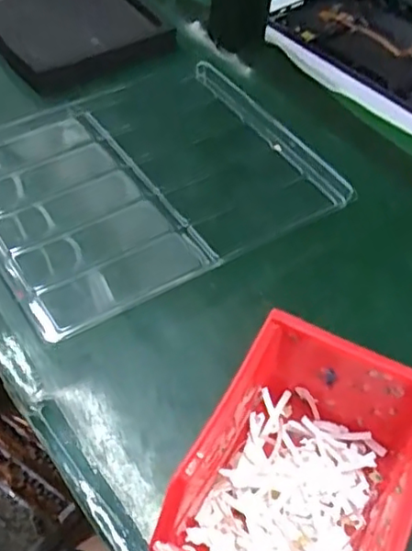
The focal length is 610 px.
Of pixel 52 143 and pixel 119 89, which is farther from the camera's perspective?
pixel 119 89

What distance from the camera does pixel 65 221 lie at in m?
0.473

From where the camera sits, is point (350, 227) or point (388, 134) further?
point (388, 134)

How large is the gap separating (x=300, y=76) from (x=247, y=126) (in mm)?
111

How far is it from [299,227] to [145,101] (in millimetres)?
214

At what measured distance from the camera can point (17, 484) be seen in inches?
34.81

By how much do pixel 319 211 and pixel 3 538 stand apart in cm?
65.8

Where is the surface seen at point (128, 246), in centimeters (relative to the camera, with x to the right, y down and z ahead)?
(-6.0, -2.1, 46.2)

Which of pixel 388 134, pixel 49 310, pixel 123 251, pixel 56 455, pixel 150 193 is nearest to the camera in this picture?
pixel 56 455

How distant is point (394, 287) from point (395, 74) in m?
0.309

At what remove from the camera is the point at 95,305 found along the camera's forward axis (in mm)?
419

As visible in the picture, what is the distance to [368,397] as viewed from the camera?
340 millimetres

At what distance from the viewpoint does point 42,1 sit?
2.324 feet

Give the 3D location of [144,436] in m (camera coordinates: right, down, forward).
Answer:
(-0.038, 0.098, 0.358)

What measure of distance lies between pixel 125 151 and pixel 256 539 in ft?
1.153

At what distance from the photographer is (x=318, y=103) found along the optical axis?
0.606 meters

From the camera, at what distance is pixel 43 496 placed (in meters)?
0.876

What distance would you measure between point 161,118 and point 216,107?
5.4 cm

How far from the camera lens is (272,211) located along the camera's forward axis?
49.6 cm

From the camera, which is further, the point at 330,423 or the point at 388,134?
the point at 388,134

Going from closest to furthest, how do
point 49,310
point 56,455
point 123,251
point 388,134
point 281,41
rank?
point 56,455, point 49,310, point 123,251, point 388,134, point 281,41

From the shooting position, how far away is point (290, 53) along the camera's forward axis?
0.668m

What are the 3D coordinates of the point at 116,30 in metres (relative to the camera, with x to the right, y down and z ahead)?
(-0.104, -0.272, 0.722)
